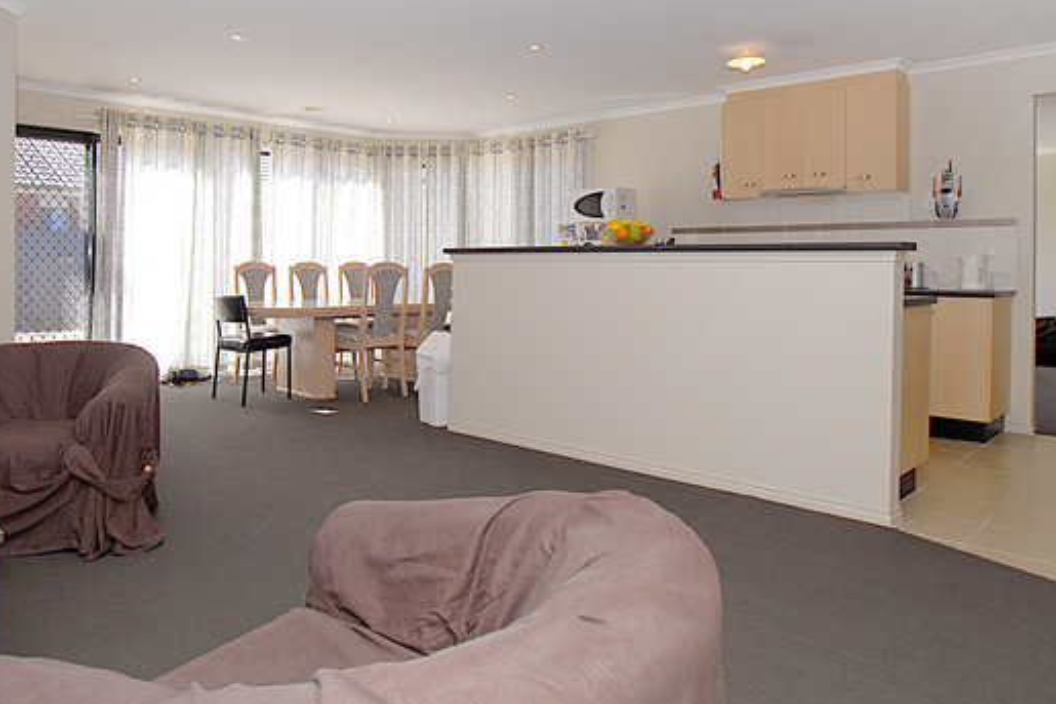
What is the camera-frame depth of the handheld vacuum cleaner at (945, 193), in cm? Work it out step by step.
Edge pixels: (949, 161), (946, 219)
Actual size across the line of sight ≈ 38.0 cm
Size in the image = √((949 − 946)² + (219 − 161)²) = 58 px
Focal length ≈ 730 px
Distance from the camera = focal length × actual size ÷ size in the image = 730 × 38.0 ÷ 58 = 478.3 cm
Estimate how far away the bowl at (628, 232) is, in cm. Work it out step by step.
Edge pixels: (603, 232), (654, 230)
Actual size across the line of sight ≈ 27.9 cm
Size in the image = √((654 − 603)² + (232 − 230)²) = 51 px
Distance from the camera = focal length × actual size ÷ size in the image = 730 × 27.9 ÷ 51 = 399.4 cm
